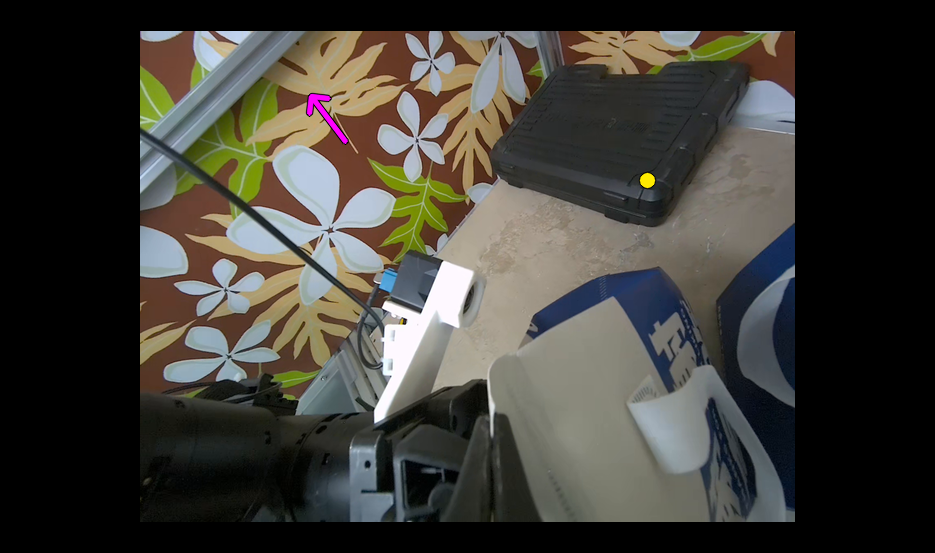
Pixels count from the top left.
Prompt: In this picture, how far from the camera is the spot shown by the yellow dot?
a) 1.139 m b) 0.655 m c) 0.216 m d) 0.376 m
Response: d

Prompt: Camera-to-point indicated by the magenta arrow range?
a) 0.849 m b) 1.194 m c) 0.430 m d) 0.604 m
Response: c

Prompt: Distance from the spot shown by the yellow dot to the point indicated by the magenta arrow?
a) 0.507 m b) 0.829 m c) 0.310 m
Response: a

